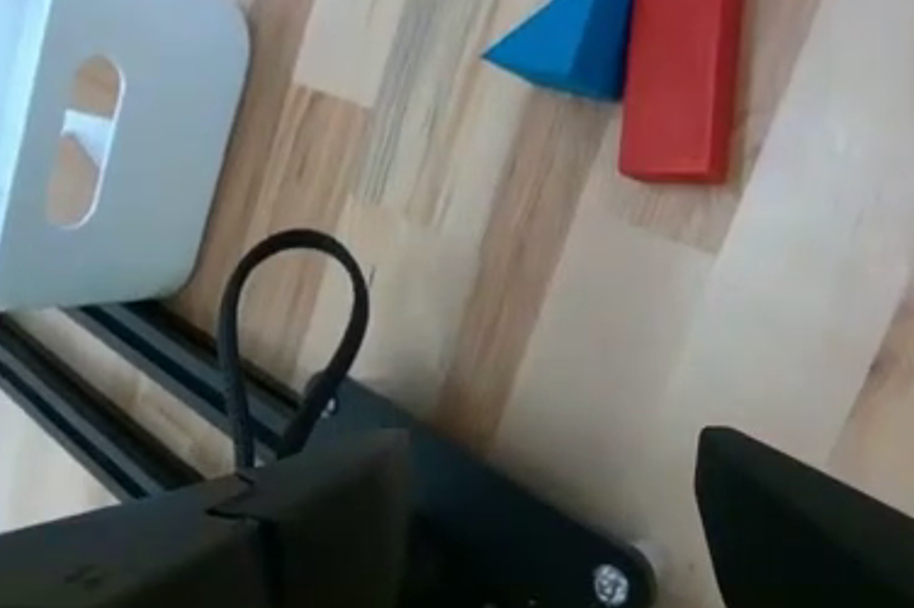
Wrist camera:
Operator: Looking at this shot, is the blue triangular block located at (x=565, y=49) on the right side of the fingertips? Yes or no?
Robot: Yes
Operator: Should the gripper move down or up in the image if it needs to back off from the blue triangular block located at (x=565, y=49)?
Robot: Down
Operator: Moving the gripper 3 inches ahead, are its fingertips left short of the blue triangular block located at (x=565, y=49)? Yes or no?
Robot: Yes
